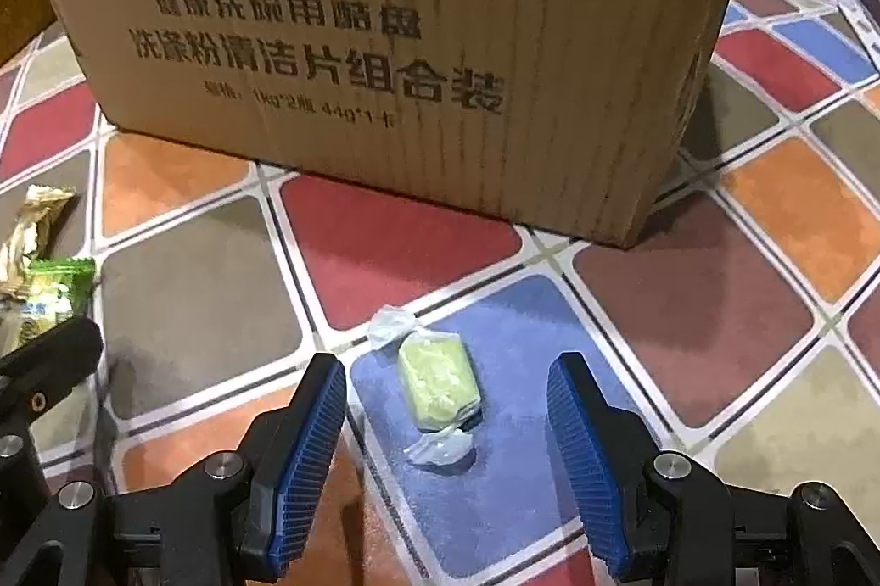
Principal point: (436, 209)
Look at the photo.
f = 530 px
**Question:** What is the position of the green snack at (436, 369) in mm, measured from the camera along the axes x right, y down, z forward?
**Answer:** (-2, 37, 131)

